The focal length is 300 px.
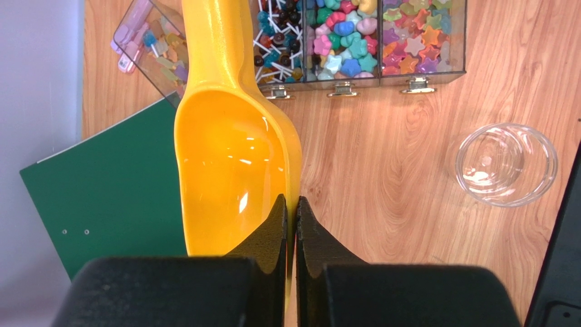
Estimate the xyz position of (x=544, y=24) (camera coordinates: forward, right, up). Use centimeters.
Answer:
(30.9, 26.4, 15.0)

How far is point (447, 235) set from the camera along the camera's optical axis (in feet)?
1.182

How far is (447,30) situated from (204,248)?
0.334 meters

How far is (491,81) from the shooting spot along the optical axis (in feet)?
1.077

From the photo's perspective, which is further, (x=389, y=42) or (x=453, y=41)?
(x=389, y=42)

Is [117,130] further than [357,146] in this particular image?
Yes

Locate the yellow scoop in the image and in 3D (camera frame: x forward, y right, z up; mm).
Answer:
(232, 150), at (158, -33, 8)

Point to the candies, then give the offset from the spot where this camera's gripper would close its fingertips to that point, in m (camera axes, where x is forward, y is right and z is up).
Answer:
(344, 41), offset (0.202, 0.061, 0.169)

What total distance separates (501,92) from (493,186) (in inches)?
4.21

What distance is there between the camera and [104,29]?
474mm

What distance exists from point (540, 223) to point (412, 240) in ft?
0.458

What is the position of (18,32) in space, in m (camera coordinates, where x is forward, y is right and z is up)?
(0.438, -0.413, 0.200)

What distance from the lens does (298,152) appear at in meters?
0.132

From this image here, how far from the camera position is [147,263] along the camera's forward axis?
0.033 metres

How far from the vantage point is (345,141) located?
38.4 centimetres

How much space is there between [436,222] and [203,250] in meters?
0.305

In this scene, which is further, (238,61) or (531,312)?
(531,312)

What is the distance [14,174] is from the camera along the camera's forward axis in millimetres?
465

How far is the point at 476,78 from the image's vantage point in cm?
33.2
